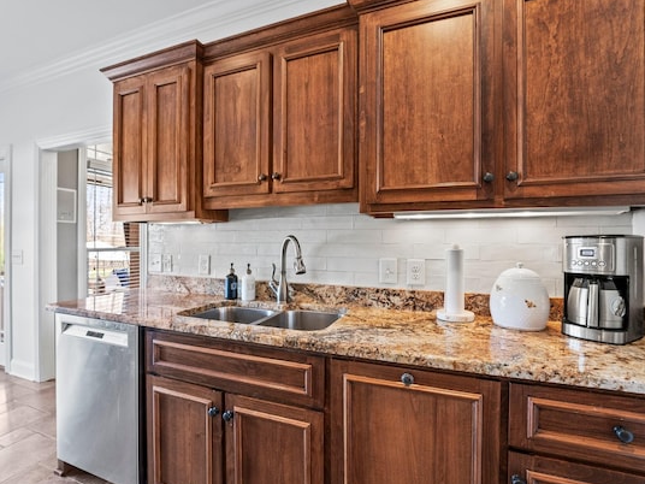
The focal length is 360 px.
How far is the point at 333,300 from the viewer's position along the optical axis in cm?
202

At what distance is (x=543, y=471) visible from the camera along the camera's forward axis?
1048 millimetres

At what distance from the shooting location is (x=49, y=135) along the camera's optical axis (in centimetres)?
309

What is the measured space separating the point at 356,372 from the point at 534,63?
1287mm

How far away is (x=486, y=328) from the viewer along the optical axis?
149 centimetres

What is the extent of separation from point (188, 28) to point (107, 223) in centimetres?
246

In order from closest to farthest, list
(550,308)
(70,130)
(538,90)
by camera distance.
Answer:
(538,90) < (550,308) < (70,130)

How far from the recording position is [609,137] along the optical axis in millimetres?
1226

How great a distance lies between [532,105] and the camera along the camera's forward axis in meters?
1.31

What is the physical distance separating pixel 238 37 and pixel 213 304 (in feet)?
4.74

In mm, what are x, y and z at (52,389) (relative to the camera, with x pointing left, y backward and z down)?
(2337, -3085, 1273)

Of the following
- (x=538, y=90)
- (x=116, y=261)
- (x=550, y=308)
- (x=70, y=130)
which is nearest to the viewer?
(x=538, y=90)

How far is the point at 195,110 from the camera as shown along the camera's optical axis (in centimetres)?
199

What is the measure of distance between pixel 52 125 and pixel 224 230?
2077mm

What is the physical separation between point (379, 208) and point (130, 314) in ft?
4.22

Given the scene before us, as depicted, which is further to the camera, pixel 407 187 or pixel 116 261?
pixel 116 261

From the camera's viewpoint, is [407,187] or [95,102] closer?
[407,187]

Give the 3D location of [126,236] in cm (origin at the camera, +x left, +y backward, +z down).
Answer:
(234, -426, -7)

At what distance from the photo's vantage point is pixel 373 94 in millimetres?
1544

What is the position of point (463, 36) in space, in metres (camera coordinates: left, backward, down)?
(-0.56, -1.41, -0.81)

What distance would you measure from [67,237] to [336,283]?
2859 mm

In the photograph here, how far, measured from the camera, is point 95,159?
13.0 feet

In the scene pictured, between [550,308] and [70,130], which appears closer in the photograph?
[550,308]
